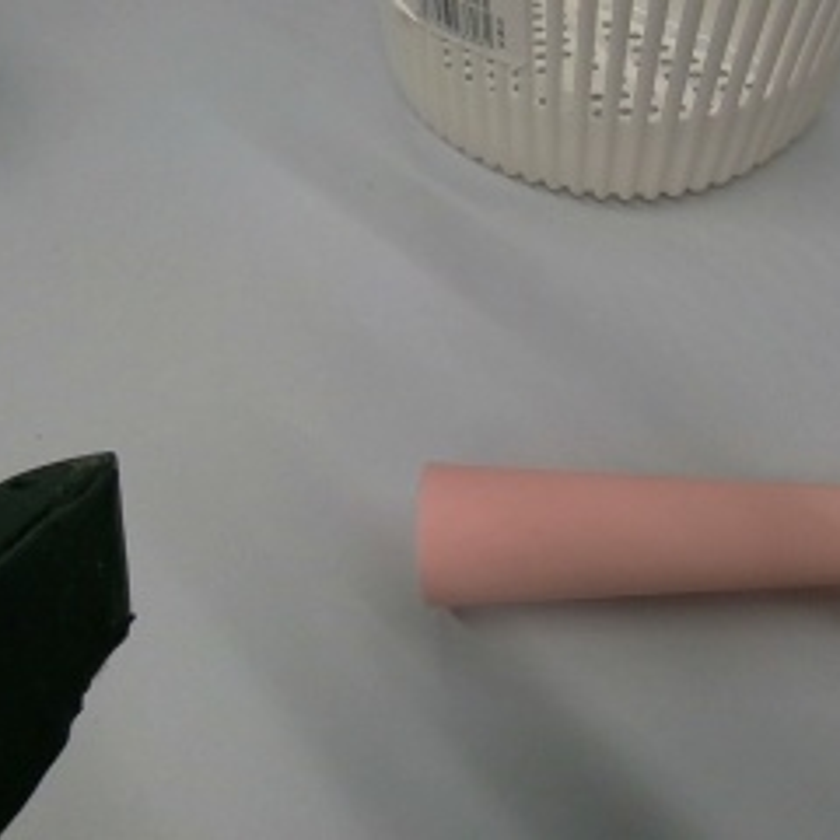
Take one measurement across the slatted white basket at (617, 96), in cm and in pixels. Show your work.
Real span ≈ 12.1 cm
Edges: (411, 99), (820, 99)
Apparent span = 820 - 411 = 409 px
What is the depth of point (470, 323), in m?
0.212
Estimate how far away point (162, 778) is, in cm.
15.8
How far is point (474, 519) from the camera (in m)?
0.150
